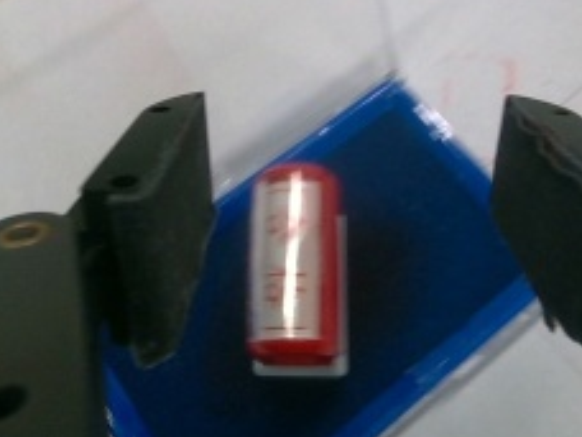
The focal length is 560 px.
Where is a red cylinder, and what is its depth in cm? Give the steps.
Pixel: (294, 267)
Opposite edges: (296, 164), (296, 376)
Apparent span = 376 - 164 = 212 px
Actual span ≈ 5.5 cm
Distance from the camera = focal length × actual span / apparent span = 560 × 5.5 / 212 = 14.5 cm
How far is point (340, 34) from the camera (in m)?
0.21
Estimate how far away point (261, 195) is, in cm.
14.5
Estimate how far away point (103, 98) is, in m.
0.20
